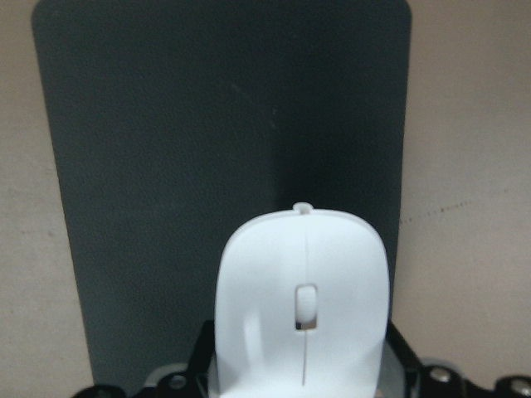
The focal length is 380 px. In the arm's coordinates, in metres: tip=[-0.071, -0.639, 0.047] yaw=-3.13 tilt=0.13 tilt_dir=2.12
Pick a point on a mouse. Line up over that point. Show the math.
Mouse: pixel (303, 285)
Going straight down, the gripper lands at: (296, 340)
Error right in the picture ≈ -0.003 m
Error up in the picture ≈ 0.040 m
Picture right, in the arm's axes = (cos(yaw), sin(yaw)) = (cos(-3.13), sin(-3.13)) = (-1.000, -0.012)
Picture up, in the arm's axes = (-sin(yaw), cos(yaw)) = (0.012, -1.000)
Move = error right · picture right + error up · picture up = -0.003 · (-1.000, -0.012) + 0.040 · (0.012, -1.000) = (0.003, -0.040) m
Target = tip + move = (-0.071, -0.639) + (0.003, -0.040) = (-0.068, -0.679) m
Distance to move = √(0.003² + (-0.040)²) = 0.040 m
Lined up before moving (within 0.02 m)? 0.040 ≥ 0.02, so no
